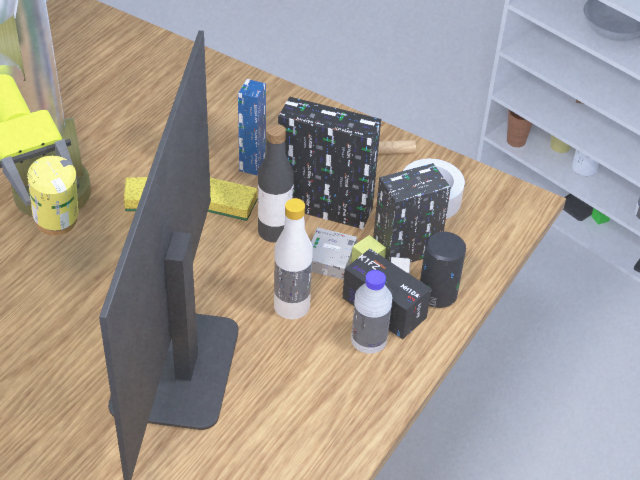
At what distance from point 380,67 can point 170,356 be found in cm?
193.0

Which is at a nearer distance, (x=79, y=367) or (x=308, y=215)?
(x=79, y=367)

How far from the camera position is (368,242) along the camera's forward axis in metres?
1.979

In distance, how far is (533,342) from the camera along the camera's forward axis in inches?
111.26

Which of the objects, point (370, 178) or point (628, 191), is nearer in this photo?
point (370, 178)

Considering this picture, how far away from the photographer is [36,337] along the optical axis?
1858mm

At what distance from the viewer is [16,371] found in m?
1.810

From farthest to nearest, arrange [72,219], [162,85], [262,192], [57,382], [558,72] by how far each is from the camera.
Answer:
[558,72] > [162,85] > [262,192] > [57,382] > [72,219]

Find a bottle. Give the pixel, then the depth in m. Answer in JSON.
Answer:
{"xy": [371, 314], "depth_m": 1.793}

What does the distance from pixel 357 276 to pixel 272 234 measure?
0.209 metres

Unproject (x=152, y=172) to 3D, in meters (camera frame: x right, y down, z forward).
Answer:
(-0.214, -0.086, 1.482)

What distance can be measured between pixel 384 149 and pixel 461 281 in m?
0.337

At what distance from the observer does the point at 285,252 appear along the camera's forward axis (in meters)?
1.803

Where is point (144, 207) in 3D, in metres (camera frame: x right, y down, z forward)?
(-0.218, -0.040, 1.443)

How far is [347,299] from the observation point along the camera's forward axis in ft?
6.337

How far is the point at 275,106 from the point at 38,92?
54.6 centimetres

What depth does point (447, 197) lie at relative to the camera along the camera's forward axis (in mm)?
1922

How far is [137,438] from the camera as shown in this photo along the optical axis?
1571 millimetres
